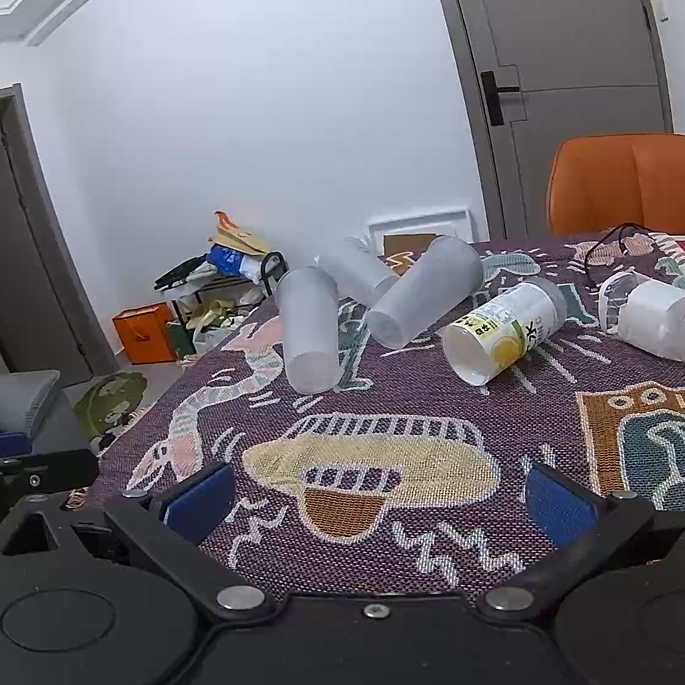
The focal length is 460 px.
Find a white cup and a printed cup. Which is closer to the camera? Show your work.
White cup: at (655, 317), depth ≈ 34.9 cm
Printed cup: at (505, 335), depth ≈ 38.5 cm
Comparison: 34.9 < 38.5
Closer to the camera: white cup
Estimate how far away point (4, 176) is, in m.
2.020
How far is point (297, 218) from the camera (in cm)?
207.6
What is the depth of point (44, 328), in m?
2.487
